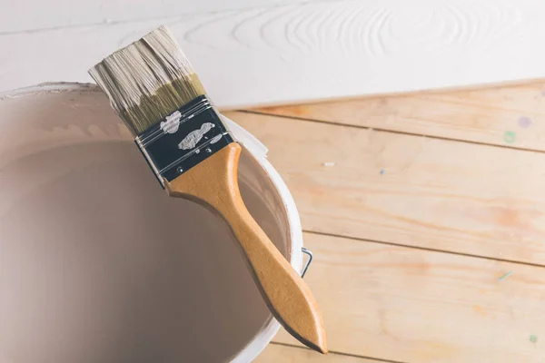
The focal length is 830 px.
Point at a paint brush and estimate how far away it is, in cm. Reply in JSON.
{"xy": [201, 163], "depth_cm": 48.4}
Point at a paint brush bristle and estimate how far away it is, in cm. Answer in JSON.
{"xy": [147, 80], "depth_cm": 49.7}
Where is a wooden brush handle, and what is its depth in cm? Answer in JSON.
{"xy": [254, 244], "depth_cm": 46.2}
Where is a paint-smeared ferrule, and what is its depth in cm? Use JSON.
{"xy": [183, 140], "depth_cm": 48.7}
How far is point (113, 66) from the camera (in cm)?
49.7
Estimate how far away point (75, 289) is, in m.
0.620
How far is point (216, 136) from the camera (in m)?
0.484
